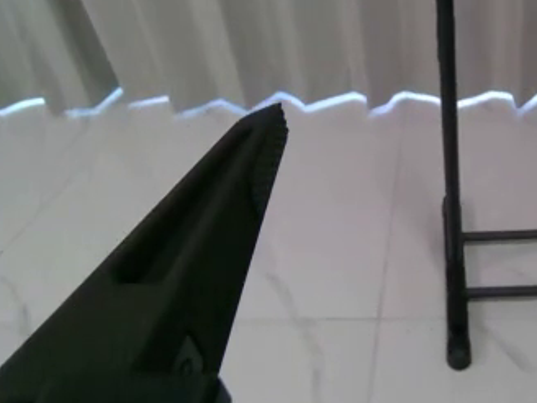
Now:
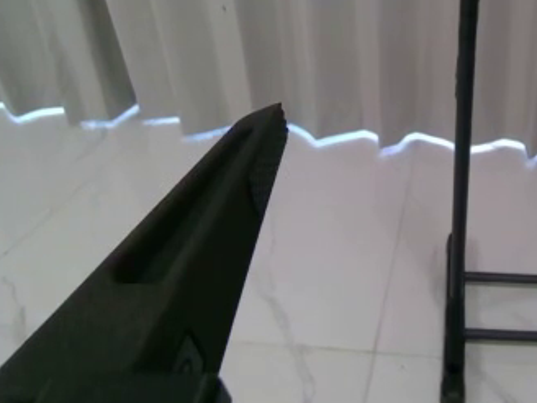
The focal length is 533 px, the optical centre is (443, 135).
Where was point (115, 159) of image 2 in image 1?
[103, 146]
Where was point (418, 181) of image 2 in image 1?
[409, 140]
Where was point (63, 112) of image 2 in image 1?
[44, 102]
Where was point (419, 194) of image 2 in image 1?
[412, 157]
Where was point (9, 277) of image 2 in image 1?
[10, 274]
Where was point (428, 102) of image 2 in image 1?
[413, 59]
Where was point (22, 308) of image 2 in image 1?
[24, 305]
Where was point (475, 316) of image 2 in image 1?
[476, 276]
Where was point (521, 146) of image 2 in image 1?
[509, 97]
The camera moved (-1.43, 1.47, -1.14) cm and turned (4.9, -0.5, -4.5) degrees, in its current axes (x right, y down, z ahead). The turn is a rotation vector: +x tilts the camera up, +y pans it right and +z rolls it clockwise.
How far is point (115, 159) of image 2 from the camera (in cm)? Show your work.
Same point in image 1: (103, 146)
Lens distortion: small
With the camera's turn undone = (103, 146) rotated by (-4.9, 0.5, 4.5) degrees = (107, 165)
Disparity in x = 107 - 115 = -8 px, too small to triangulate
Depth ≈ 139.2 cm
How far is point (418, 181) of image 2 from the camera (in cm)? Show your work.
Same point in image 1: (409, 140)
Lens distortion: small
With the camera's turn undone = (409, 140) rotated by (-4.9, 0.5, 4.5) degrees = (411, 183)
Disparity in x = 411 - 418 = -7 px, too small to triangulate
Depth ≈ 137.5 cm
